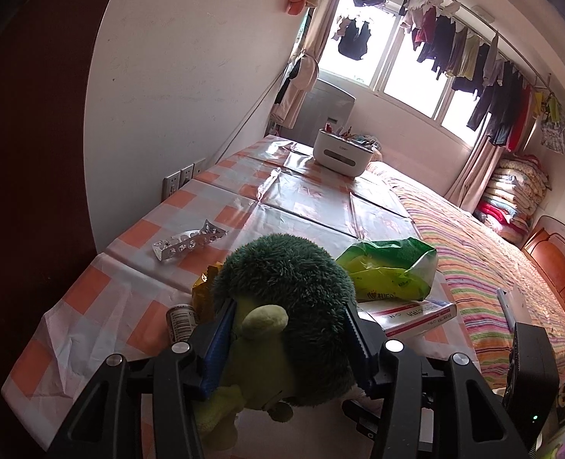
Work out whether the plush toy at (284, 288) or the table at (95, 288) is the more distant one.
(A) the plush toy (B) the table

(B)

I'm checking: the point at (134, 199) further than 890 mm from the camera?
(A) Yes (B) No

(B)

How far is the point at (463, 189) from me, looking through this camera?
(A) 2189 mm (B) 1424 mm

(A)

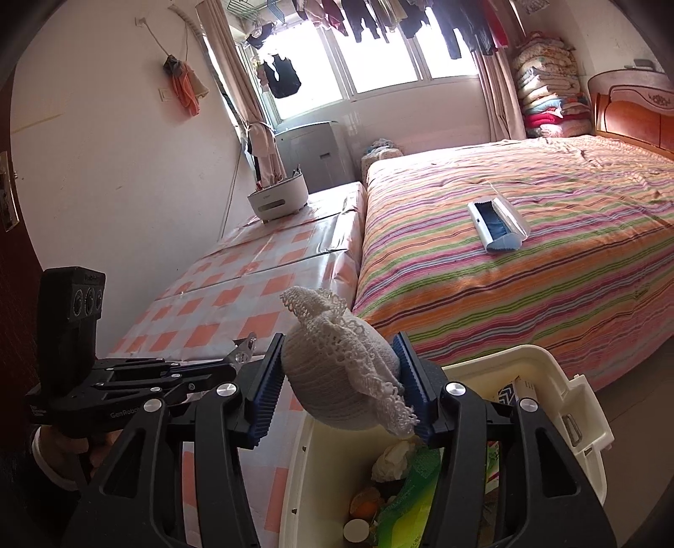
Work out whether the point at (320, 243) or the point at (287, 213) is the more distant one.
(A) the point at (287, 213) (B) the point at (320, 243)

(A)

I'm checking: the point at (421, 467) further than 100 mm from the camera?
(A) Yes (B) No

(A)

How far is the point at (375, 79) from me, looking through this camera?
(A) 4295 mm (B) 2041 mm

(B)

